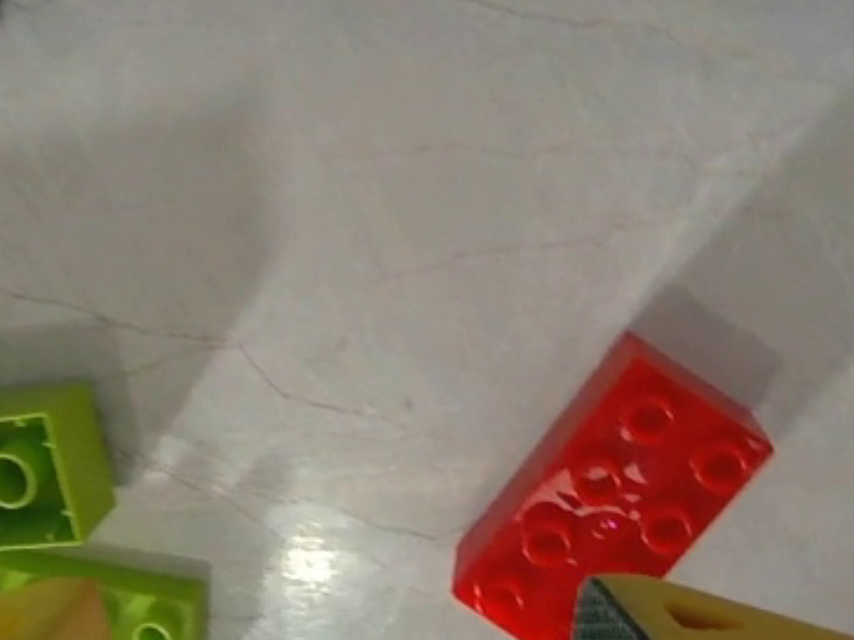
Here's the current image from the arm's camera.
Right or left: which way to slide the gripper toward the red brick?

Right

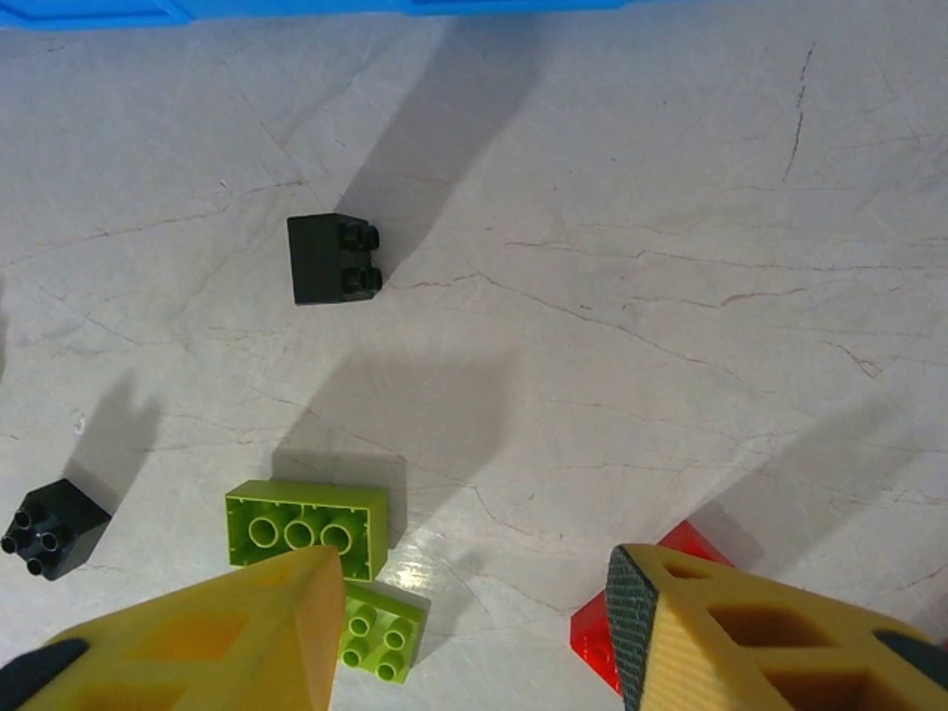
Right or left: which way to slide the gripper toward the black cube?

Left

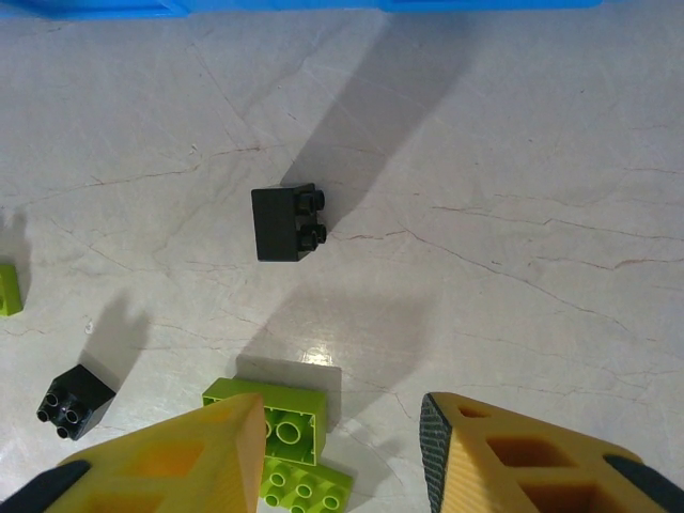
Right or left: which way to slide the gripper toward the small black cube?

Left

